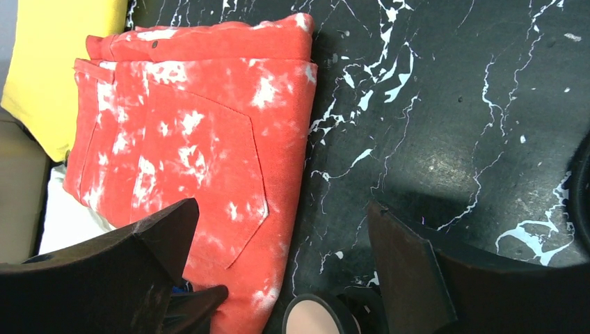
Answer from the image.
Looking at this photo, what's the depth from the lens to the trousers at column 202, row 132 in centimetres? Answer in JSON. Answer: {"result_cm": 25.2}
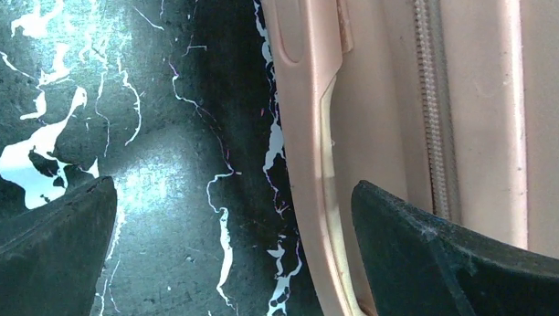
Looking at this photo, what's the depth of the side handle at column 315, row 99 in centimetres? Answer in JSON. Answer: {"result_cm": 14.1}
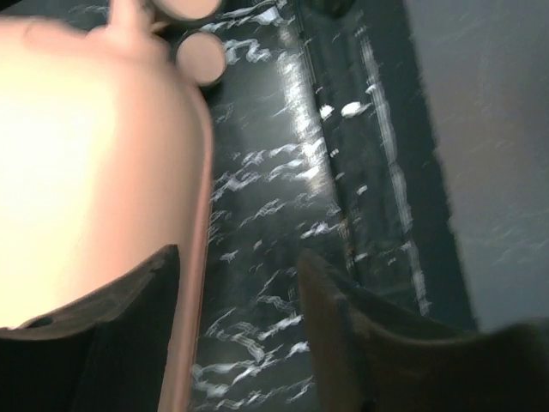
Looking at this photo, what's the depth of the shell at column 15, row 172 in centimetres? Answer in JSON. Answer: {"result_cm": 18.2}
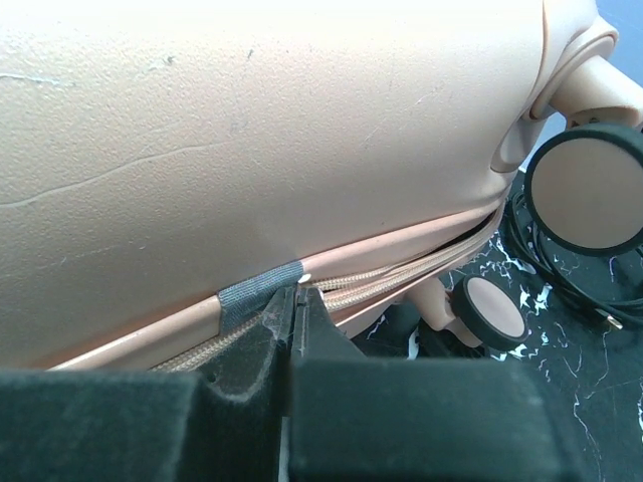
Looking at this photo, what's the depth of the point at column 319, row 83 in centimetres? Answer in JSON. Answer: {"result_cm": 13.8}
